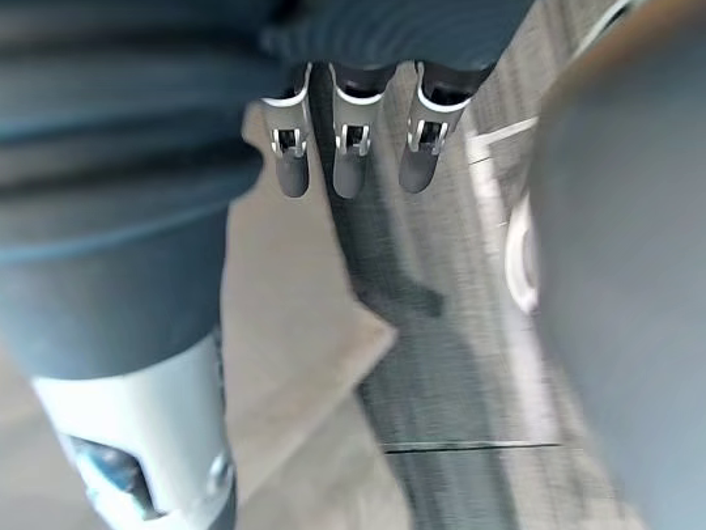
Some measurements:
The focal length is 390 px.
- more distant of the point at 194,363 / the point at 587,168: The point at 587,168.
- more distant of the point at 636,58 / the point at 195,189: The point at 636,58.
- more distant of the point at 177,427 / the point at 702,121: The point at 702,121.
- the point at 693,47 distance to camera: 13 cm.
